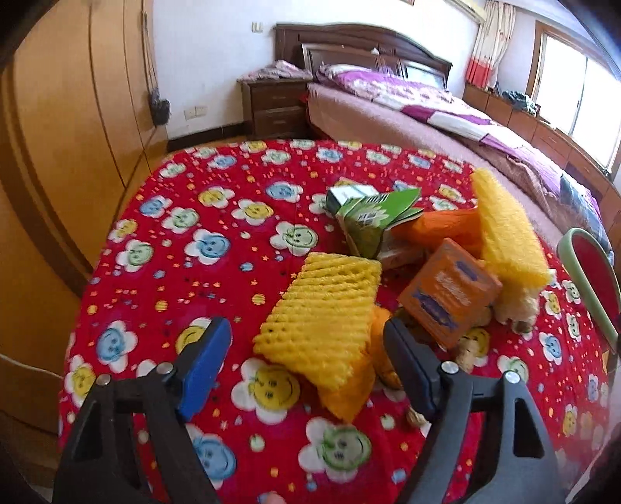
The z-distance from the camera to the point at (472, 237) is 13.5 centimeters.
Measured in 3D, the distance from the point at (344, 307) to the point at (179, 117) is 195.6 centimeters.
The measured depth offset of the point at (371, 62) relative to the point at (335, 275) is 137.2 centimeters.
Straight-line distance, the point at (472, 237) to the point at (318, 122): 152.8 centimeters.
